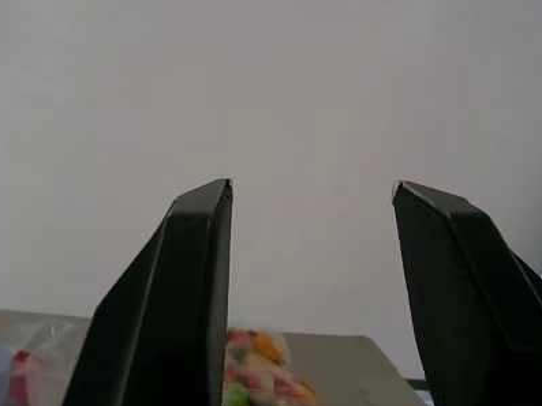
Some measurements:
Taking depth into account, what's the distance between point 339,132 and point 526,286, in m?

approximately 0.689 m

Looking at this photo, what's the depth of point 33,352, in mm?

approximately 450 mm

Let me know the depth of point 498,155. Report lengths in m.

approximately 0.847 m

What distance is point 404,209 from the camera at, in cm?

approximately 9.5 cm

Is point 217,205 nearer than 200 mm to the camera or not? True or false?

true

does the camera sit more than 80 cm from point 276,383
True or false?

false

